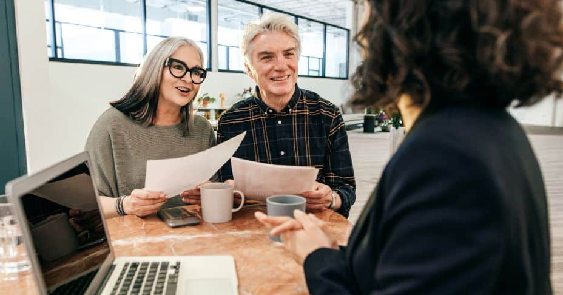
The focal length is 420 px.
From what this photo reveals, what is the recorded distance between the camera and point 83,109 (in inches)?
225

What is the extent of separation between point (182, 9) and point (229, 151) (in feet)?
32.5

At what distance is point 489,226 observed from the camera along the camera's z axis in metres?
0.44

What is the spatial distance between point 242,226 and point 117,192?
2.46 feet

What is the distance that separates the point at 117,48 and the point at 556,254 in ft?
21.8

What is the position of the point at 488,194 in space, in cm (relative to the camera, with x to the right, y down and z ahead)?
(21, 5, 45)

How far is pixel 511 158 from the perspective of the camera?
0.49 m

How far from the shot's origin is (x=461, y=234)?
0.45m

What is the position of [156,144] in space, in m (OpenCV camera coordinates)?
(-0.55, -0.01, 1.81)

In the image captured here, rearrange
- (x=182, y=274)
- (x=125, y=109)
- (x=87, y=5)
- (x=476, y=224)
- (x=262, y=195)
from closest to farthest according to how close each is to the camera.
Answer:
(x=476, y=224), (x=182, y=274), (x=262, y=195), (x=125, y=109), (x=87, y=5)

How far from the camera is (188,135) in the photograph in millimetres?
1895

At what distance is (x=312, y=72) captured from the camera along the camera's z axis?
40.3 feet

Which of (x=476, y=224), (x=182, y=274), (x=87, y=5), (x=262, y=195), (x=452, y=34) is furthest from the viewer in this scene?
(x=87, y=5)

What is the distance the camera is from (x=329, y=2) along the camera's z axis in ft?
44.8

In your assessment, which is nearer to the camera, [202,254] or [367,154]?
[202,254]

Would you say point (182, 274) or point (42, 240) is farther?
point (182, 274)

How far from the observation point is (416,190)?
0.48m

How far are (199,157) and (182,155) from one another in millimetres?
636

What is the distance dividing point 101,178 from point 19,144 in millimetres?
2010

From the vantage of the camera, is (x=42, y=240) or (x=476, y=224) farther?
(x=42, y=240)

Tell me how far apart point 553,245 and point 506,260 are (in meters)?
3.49

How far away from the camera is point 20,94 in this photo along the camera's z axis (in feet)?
10.4

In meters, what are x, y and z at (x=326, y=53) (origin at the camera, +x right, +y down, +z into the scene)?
(1.33, -2.82, 12.70)
